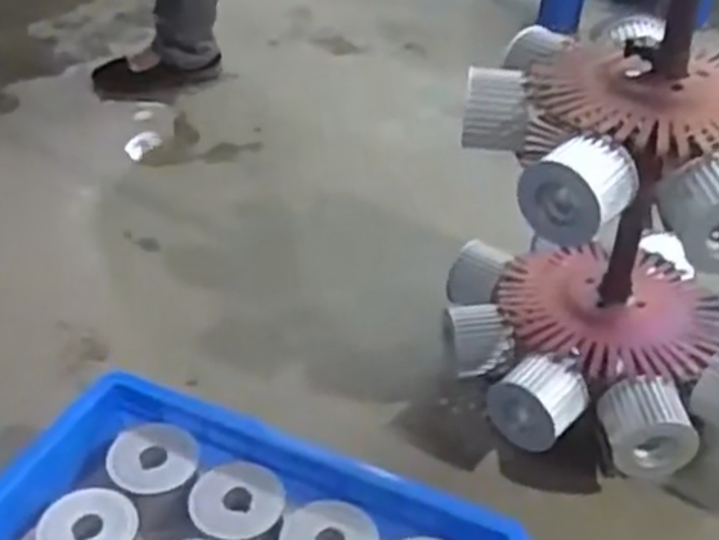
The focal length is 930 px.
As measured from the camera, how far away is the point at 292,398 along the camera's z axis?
3.418ft

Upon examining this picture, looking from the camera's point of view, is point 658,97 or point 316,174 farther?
point 316,174

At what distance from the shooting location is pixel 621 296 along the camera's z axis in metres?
0.942

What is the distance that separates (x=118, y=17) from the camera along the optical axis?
1838 millimetres

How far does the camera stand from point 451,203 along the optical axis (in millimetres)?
1318

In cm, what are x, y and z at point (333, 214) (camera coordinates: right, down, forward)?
(-3.7, -8.0, 133.0)

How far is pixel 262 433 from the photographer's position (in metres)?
0.804

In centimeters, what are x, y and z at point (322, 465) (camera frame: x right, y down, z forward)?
(-3.1, 16.4, 78.0)

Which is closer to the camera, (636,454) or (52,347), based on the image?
(636,454)

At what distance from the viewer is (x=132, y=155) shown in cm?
142.2

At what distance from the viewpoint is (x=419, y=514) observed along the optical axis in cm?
74.7

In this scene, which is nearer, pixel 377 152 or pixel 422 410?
pixel 422 410

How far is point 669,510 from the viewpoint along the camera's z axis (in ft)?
2.931

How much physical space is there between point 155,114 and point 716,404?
974 mm

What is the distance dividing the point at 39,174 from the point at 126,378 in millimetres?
645

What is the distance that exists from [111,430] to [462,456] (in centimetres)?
37.0

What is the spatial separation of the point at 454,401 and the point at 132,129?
74.6 cm

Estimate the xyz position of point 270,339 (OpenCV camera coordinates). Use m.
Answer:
(-0.103, 0.081, 1.076)

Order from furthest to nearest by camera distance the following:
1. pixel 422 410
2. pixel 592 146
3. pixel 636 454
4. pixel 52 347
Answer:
pixel 52 347, pixel 422 410, pixel 636 454, pixel 592 146

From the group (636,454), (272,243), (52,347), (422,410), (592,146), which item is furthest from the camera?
(272,243)

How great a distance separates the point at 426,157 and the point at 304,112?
49.8cm

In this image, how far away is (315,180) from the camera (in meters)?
1.398

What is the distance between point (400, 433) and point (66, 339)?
1.445 ft
